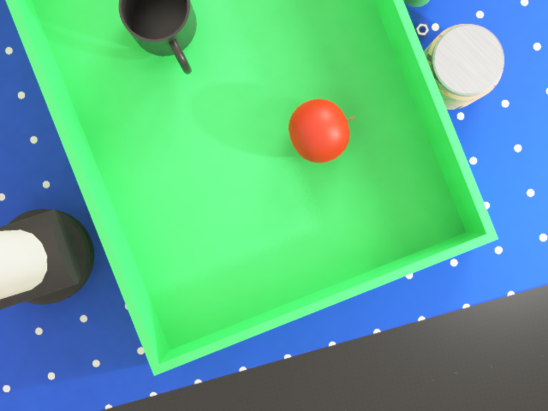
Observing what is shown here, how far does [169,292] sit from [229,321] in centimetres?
8.0

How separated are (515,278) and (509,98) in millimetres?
217

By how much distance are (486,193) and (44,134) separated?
1.756ft

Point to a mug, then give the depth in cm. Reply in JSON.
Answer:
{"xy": [160, 26], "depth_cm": 122.4}

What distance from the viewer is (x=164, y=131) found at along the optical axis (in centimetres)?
122.6

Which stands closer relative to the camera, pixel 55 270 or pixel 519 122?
pixel 55 270

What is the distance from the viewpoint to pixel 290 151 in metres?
1.226

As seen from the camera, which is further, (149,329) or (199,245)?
(199,245)

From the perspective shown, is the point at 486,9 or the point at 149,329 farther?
the point at 486,9

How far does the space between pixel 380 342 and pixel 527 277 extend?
0.711m

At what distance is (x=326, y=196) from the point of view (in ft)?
4.021

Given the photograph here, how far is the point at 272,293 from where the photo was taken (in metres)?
1.224

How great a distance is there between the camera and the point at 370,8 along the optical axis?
4.029ft

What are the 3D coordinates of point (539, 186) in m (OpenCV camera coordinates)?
(0.319, -0.023, 1.229)

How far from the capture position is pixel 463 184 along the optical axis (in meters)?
1.127

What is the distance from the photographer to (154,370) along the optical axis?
3.631 ft

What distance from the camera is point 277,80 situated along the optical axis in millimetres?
1227

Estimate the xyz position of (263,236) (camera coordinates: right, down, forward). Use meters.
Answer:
(-0.013, 0.037, 1.225)
